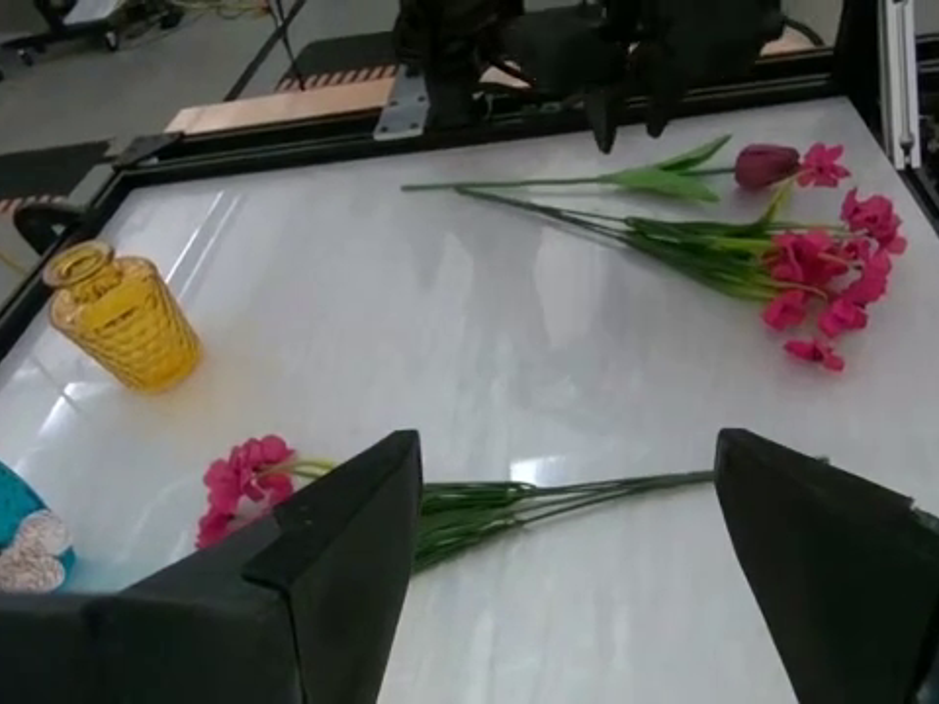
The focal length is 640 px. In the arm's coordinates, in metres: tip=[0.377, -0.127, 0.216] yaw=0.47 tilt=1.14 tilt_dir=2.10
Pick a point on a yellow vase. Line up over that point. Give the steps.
Yellow vase: at (116, 311)
Going straight down, the gripper lands: below the picture
Offset right in the picture ~ -0.298 m
Offset up in the picture ~ 0.255 m
Picture right, in the arm's axes = (cos(yaw), sin(yaw)) = (cos(0.47), sin(0.47)) = (0.892, 0.453)
Picture up, in the arm's axes = (-sin(yaw), cos(yaw)) = (-0.453, 0.892)
Move = offset right * picture right + offset up * picture up = -0.298 * (0.892, 0.453) + 0.255 * (-0.453, 0.892) = (-0.381, 0.092) m
Target = tip + move = (0.377, -0.127) + (-0.381, 0.092) = (-0.004, -0.035) m
Distance to move = sqrt((-0.381)**2 + 0.092**2) = 0.392 m
Lined up to begin with (within 0.02 m)? 0.392 >= 0.02, so no
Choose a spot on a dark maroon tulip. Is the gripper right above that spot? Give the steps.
Dark maroon tulip: at (767, 163)
Going straight down, the gripper lands: below the picture
Offset right in the picture ~ 0.162 m
Offset up in the picture ~ 0.379 m
Picture right, in the arm's axes = (cos(yaw), sin(yaw)) = (cos(0.47), sin(0.47)) = (0.892, 0.453)
Picture up, in the arm's axes = (-sin(yaw), cos(yaw)) = (-0.453, 0.892)
Move = offset right * picture right + offset up * picture up = 0.162 * (0.892, 0.453) + 0.379 * (-0.453, 0.892) = (-0.027, 0.411) m
Target = tip + move = (0.377, -0.127) + (-0.027, 0.411) = (0.350, 0.284) m
Distance to move = sqrt((-0.027)**2 + 0.411**2) = 0.412 m
Lined up (within 0.02 m)? 0.412 >= 0.02, so no
